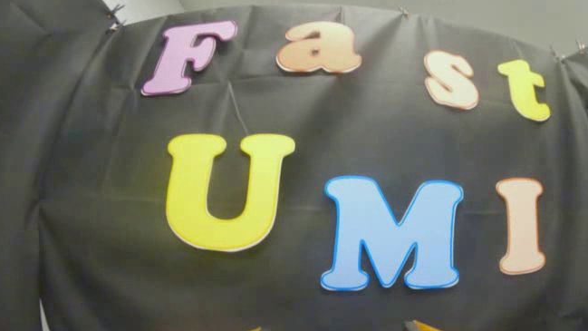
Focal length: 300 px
How far away from the viewer does point column 288, row 287 sit? I need it in meters. Answer in a sentence. Answer: From the viewpoint of this photo, point column 288, row 287 is 0.646 metres away.
What's the z-distance of point column 274, row 64 from the camera? I need it in meters. Answer in a sentence. Answer: Measured from the camera, point column 274, row 64 is 0.842 metres away.
Camera-to-point column 433, row 131 range? I need it in meters. Answer in a sentence. Answer: Relative to the camera, point column 433, row 131 sits at a depth of 0.737 metres.
Looking from the camera, how much further away is point column 242, row 27 than point column 347, row 244? I need it in meters. Answer in a sentence. Answer: Point column 242, row 27 is more remote from the camera than point column 347, row 244 by 0.237 metres.
How far is point column 225, row 43 from where the picture was taken? I need it in meters. Answer in a sentence. Answer: From the viewpoint of this photo, point column 225, row 43 is 0.888 metres away.
